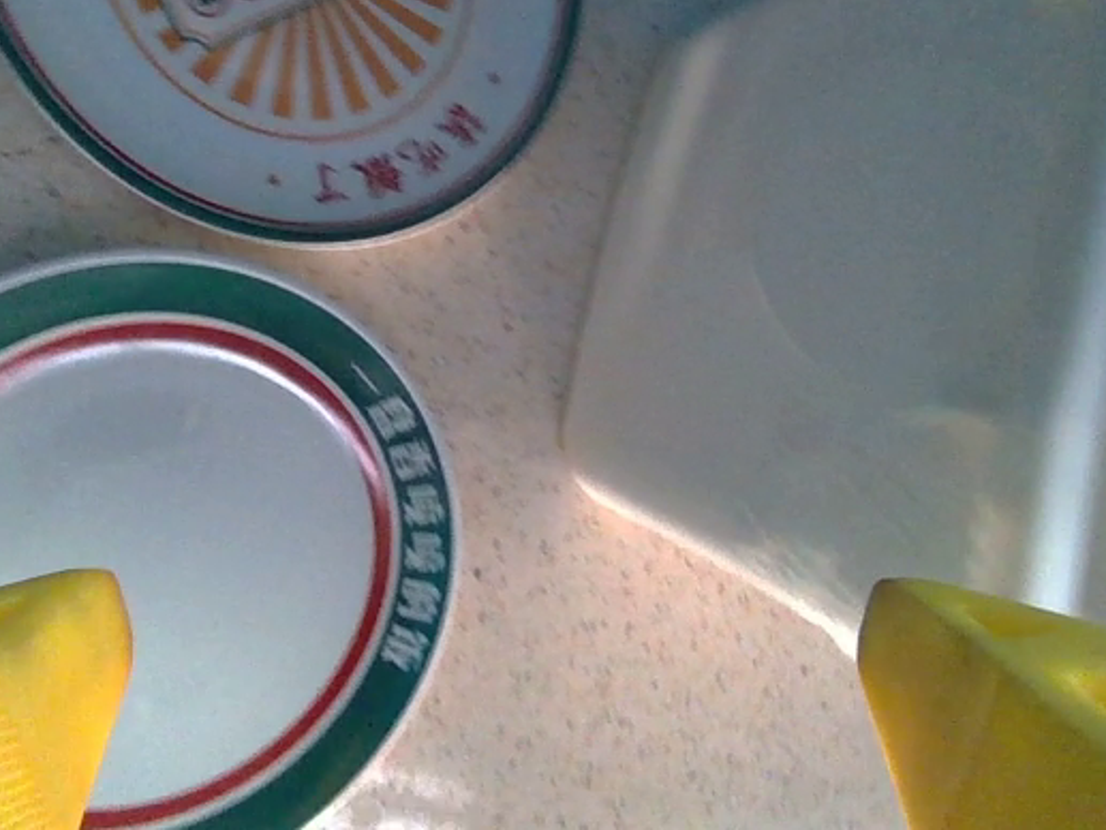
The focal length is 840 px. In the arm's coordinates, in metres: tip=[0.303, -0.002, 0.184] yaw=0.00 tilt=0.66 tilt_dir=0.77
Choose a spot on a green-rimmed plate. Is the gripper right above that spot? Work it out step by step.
Green-rimmed plate: pixel (172, 422)
Going straight down, the gripper lands at: (212, 419)
Gap right in the image ≈ -0.011 m
Gap up in the image ≈ 0.000 m
Image right, in the arm's axes = (cos(yaw), sin(yaw)) = (cos(0.00), sin(0.00)) = (1.000, 0.000)
Image up, in the arm's axes = (-sin(yaw), cos(yaw)) = (0.000, 1.000)
Move = gap right × image right + gap up × image up = -0.011 × (1.000, 0.000) + 0.000 × (0.000, 1.000) = (-0.011, 0.000) m
Goal = tip + move = (0.303, -0.002) + (-0.011, 0.000) = (0.292, -0.002) m
Length of the move = √((-0.011)² + 0.000²) = 0.011 m
Lined up (within 0.02 m)? 0.011 < 0.02, so yes
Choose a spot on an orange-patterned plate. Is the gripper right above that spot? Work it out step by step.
Orange-patterned plate: pixel (292, 16)
Going straight down, the gripper lands at: (212, 419)
Gap right in the image ≈ 0.023 m
Gap up in the image ≈ 0.118 m
Image right, in the arm's axes = (cos(yaw), sin(yaw)) = (cos(0.00), sin(0.00)) = (1.000, 0.000)
Image up, in the arm's axes = (-sin(yaw), cos(yaw)) = (0.000, 1.000)
Move = gap right × image right + gap up × image up = 0.023 × (1.000, 0.000) + 0.118 × (0.000, 1.000) = (0.023, 0.118) m
Goal = tip + move = (0.303, -0.002) + (0.023, 0.118) = (0.326, 0.116) m
Length of the move = √(0.023² + 0.118²) = 0.120 m
Lined up (within 0.02 m)? 0.120 ≥ 0.02, so no
